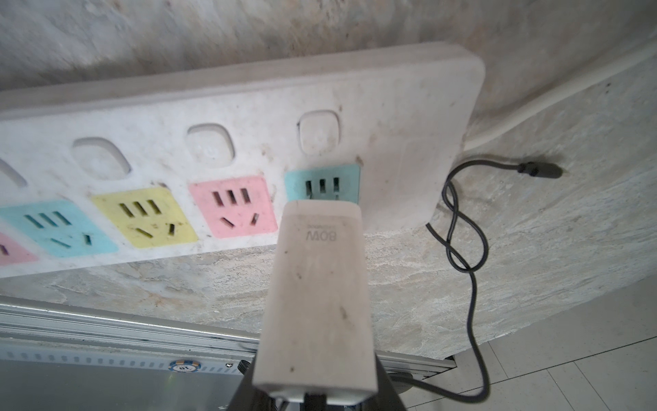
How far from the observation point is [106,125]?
8.4 cm

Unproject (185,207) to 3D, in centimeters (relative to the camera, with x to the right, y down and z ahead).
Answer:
(-6.3, -0.5, 11.1)

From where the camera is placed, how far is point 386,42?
99mm

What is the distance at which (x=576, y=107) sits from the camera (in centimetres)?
12.7

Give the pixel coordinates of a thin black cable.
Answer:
(456,252)

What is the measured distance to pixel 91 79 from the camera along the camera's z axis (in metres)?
0.099

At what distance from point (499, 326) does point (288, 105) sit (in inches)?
17.56

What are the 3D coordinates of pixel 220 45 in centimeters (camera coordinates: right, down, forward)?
(-4.0, -6.6, 9.5)

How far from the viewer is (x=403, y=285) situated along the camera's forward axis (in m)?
0.243

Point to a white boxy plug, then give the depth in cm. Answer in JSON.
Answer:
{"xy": [320, 284], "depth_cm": 7.6}

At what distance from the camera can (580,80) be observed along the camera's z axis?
117 millimetres

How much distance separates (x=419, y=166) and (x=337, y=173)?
38 millimetres

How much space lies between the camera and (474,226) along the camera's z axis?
0.576 feet

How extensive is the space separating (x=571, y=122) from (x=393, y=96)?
0.427 ft

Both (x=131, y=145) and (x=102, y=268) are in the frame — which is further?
(x=102, y=268)

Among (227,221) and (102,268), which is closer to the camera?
(227,221)

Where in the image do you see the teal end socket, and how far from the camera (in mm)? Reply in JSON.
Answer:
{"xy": [322, 183], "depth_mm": 109}

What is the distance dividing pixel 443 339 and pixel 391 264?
0.253m

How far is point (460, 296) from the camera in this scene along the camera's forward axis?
0.897ft

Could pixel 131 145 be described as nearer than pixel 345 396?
No
